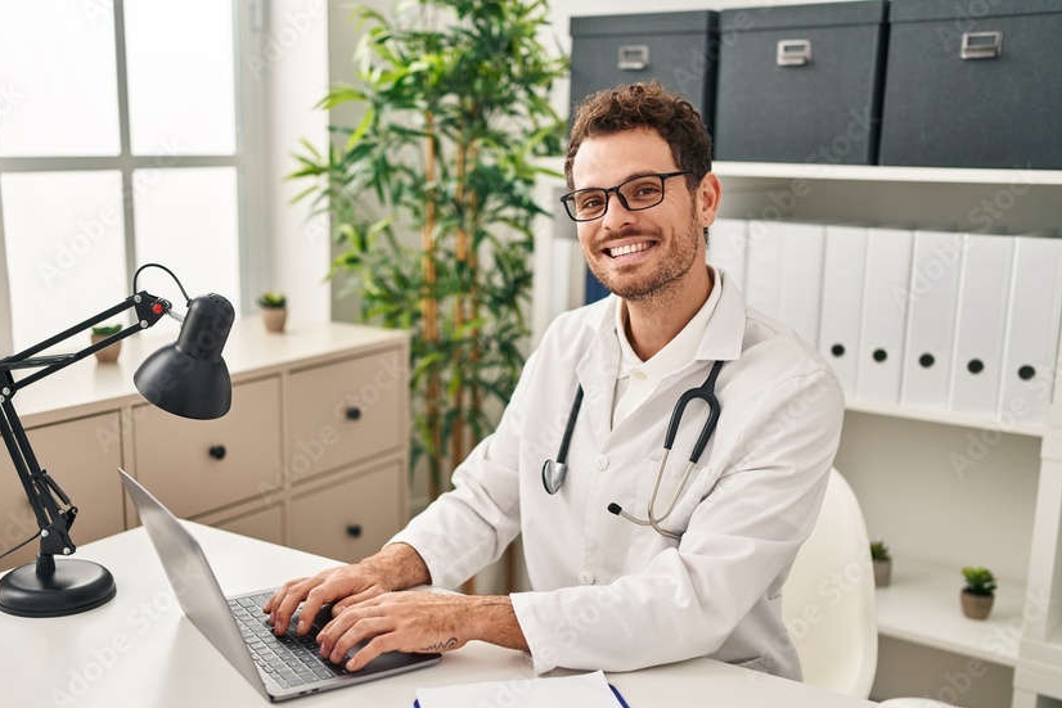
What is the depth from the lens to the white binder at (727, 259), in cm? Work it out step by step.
Edges: (743, 221), (740, 291)
Real size parallel to the image plane ≈ 16.2 cm
Size in the image = √((743 - 740)² + (291 - 221)²) = 70 px
Focal length ≈ 1130 px
Depth = focal length · real size / size in the image = 1130 · 16.2 / 70 = 261.5 cm
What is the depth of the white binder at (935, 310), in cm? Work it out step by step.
Edges: (938, 233), (923, 407)
Real size parallel to the image plane ≈ 36.8 cm
Size in the image = √((938 - 923)² + (407 - 233)²) = 175 px
Depth = focal length · real size / size in the image = 1130 · 36.8 / 175 = 237.6 cm
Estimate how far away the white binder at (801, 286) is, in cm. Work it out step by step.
Edges: (810, 224), (803, 339)
Real size parallel to the image plane ≈ 25.6 cm
Size in the image = √((810 - 803)² + (339 - 224)²) = 115 px
Depth = focal length · real size / size in the image = 1130 · 25.6 / 115 = 251.5 cm
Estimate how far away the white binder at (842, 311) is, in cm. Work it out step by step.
Edges: (856, 228), (844, 393)
Real size parallel to the image plane ≈ 36.6 cm
Size in the image = √((856 - 844)² + (393 - 228)²) = 165 px
Depth = focal length · real size / size in the image = 1130 · 36.6 / 165 = 250.7 cm
